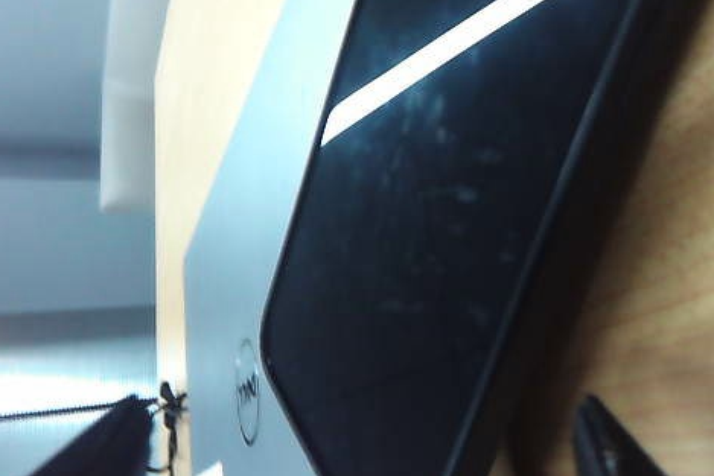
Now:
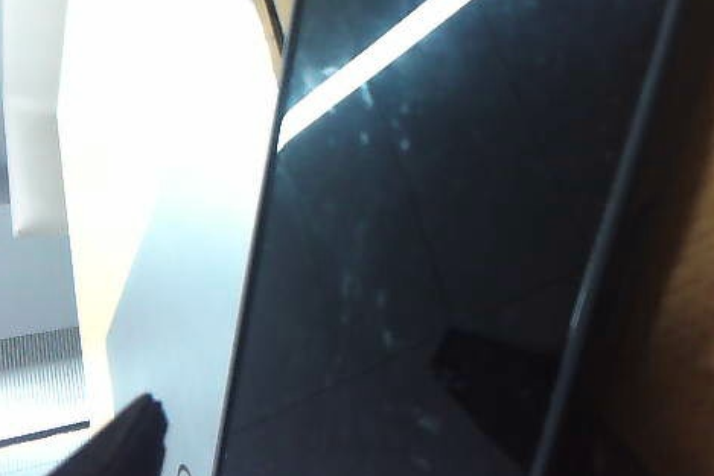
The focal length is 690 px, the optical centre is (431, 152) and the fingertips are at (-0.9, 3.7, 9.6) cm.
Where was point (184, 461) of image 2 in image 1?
[243, 333]
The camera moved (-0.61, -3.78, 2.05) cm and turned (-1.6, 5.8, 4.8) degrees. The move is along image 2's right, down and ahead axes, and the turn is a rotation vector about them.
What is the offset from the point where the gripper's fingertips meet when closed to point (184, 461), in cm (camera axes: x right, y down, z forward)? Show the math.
Match in image 1: (243, 333)
Lens distortion: small
With the camera's turn undone = (243, 333) rotated by (1.6, -5.8, -4.8) degrees = (183, 336)
Shift in y = 336 - 461 = -125 px
Pixels from centre = 336 - 152 = 184 px
Depth = (focal length * move down - pixels from centre * move ahead) / shift = (690 * (-3.78) - 184 * 2.05) / (-125) = (-2608.2 - 377.2) / (-125) = -2985.4 / (-125) = 23.9 cm
Right of the camera = (x - centre x) * depth / focal length = (184 - 431) * 23.9 / 690 = -8.6 cm
Down from the camera = (y - centre y) * depth / focal length = (461 - 152) * 23.9 / 690 = 10.7 cm
Offset = (right, down, depth) - fingertips = (-8.6, 10.7, 23.9) - (-0.9, 3.7, 9.6) = (-7.7, 7.0, 14.3) cm
Is that point where the fingertips would close? no
